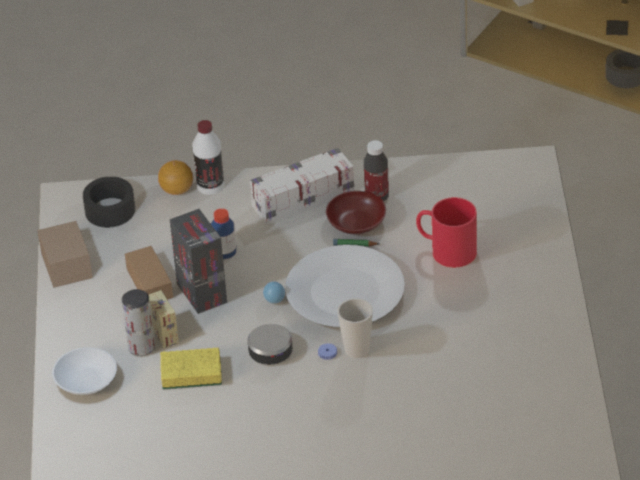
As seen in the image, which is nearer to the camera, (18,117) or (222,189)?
(222,189)

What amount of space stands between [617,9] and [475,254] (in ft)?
5.975

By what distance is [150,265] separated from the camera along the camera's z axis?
5025 millimetres

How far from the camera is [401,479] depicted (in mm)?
4635

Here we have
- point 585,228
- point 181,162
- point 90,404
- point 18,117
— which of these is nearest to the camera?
point 90,404

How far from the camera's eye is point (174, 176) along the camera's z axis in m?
5.197

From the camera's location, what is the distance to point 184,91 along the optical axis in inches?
269.96

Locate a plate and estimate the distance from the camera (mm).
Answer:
[343, 282], 5022 mm

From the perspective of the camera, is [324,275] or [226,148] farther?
[226,148]

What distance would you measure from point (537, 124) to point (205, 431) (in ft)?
7.191

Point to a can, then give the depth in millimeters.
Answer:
(138, 322), 4836 millimeters

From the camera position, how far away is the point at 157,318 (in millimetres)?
4881

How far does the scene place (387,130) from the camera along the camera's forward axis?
21.974 ft

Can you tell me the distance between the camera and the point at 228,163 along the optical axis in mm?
6629

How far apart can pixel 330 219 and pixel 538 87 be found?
179.0cm

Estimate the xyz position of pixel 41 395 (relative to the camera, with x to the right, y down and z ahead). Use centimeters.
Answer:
(-52.5, 29.3, 483.5)

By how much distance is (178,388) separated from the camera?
483.0 centimetres

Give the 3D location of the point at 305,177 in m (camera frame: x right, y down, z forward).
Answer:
(-0.029, -0.126, 5.156)

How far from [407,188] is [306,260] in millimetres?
305
